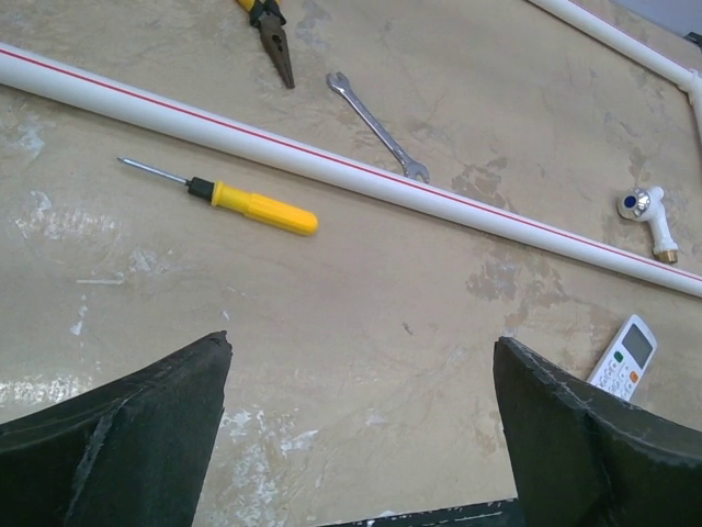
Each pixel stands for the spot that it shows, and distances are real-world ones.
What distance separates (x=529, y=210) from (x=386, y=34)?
24.2 centimetres

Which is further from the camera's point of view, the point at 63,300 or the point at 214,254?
the point at 214,254

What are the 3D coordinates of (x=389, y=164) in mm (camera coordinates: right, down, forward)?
(37, -93, 444)

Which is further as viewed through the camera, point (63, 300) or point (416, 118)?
point (416, 118)

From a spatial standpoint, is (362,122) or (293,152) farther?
(362,122)

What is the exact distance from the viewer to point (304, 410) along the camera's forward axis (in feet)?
1.12

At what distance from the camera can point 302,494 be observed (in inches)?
12.68

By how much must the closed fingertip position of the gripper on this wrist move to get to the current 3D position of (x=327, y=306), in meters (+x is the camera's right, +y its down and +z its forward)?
(-0.022, 0.008, 0.225)

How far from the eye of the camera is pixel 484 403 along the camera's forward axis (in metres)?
0.40

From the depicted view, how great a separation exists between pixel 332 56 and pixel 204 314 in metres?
0.28

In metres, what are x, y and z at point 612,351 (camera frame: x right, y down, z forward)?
(0.264, 0.089, 0.452)

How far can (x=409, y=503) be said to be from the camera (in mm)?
348

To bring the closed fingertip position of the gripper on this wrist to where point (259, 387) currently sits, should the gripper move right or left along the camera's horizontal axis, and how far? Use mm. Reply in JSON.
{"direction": "left", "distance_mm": 67}

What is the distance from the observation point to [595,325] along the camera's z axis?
48.4cm

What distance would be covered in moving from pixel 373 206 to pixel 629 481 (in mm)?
365

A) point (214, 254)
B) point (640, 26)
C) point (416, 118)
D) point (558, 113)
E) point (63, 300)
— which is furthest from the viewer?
point (640, 26)

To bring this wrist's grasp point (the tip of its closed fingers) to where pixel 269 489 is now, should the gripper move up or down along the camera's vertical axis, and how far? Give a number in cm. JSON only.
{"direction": "down", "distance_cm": 12.4}

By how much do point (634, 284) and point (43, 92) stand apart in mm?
593

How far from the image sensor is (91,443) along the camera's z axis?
0.261 ft

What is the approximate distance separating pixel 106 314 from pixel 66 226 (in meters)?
0.06

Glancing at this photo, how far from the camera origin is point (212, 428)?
134 millimetres

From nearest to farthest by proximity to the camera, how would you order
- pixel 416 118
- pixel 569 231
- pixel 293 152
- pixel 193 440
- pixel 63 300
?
1. pixel 193 440
2. pixel 63 300
3. pixel 293 152
4. pixel 416 118
5. pixel 569 231

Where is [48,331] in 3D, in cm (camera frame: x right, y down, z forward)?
(-18.2, 4.1, 29.8)

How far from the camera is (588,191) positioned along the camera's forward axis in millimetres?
552

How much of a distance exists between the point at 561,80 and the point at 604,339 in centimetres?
34.6

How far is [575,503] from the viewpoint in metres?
0.08

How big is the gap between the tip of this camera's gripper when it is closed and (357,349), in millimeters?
226
